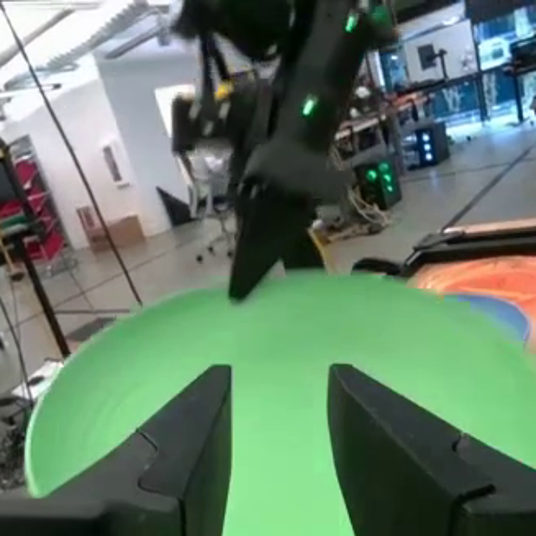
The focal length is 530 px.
**Sighting down the gripper, is the light green plate at (x=317, y=320) within 3.9 cm of that line?
(A) No
(B) Yes**
A

**How far to go forward till I'm level with the light green plate at (x=317, y=320)?
(A) 45.6 cm
(B) 12.5 cm
(C) 23.8 cm**
C

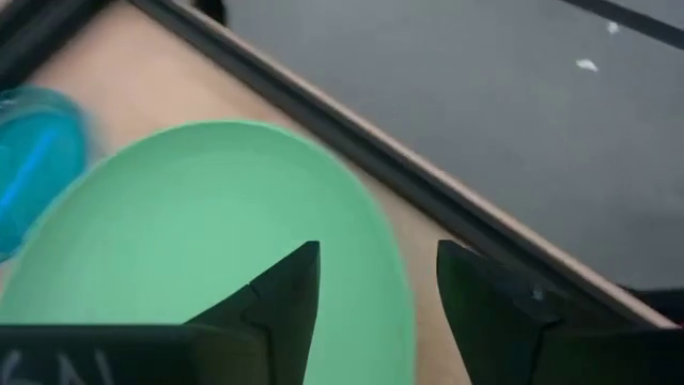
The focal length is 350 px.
**How far to go forward till I'm level with the light green plate at (x=186, y=214)?
(A) 34.4 cm
(B) 7.5 cm
(C) 12.5 cm
(D) 20.8 cm**
C

